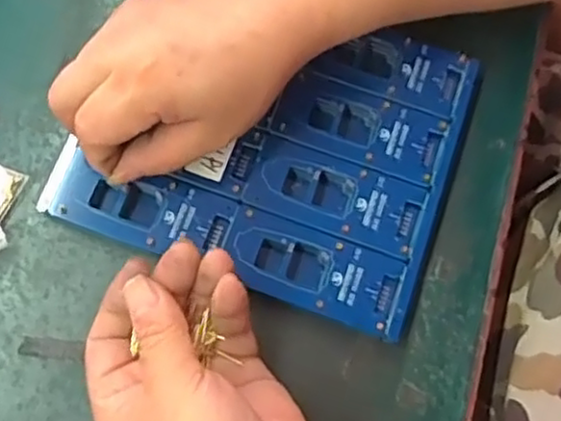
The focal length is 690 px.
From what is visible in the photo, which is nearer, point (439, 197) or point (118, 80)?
point (118, 80)

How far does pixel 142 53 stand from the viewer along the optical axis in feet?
0.965

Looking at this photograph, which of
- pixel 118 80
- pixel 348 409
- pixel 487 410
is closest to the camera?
pixel 118 80

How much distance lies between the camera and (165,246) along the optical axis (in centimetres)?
34.7

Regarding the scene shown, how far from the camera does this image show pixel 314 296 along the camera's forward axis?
346 mm

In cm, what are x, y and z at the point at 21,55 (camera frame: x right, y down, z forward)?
(-14.7, -8.8, 38.4)

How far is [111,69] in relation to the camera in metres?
0.300

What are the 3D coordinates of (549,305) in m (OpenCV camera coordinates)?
(0.133, 0.047, 0.352)

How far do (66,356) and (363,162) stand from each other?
0.181 metres

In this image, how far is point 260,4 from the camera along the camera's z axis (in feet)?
1.030

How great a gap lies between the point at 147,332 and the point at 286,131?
0.135m

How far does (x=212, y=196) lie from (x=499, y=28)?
190 mm

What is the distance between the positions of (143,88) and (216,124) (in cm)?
3.8

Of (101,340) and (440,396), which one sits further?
(440,396)

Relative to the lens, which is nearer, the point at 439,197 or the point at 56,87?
the point at 56,87

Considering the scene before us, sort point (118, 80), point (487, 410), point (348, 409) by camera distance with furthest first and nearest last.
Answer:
1. point (487, 410)
2. point (348, 409)
3. point (118, 80)

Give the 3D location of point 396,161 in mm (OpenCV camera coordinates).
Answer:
(62, -26, 370)

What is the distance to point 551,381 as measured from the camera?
1.107 feet

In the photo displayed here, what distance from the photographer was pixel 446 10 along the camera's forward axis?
37.3 centimetres

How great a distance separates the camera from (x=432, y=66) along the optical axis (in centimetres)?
38.7

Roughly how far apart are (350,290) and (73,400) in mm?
147

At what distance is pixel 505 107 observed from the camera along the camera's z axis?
39.7 cm

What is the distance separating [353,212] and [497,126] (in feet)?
0.333
